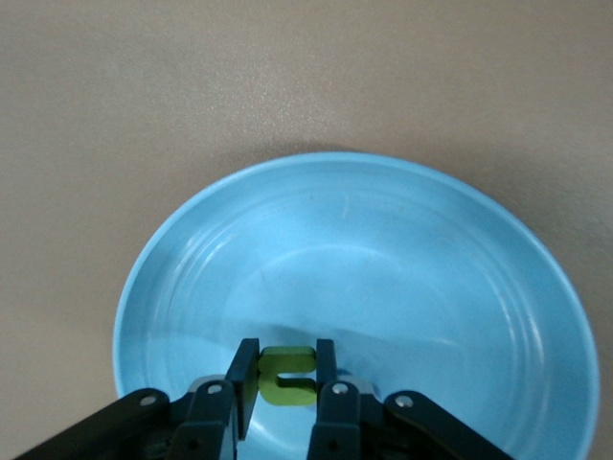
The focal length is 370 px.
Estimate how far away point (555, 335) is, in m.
0.14
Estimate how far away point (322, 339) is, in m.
0.16
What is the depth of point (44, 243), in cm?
18.9
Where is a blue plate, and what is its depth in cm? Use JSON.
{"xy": [374, 253], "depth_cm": 16.0}
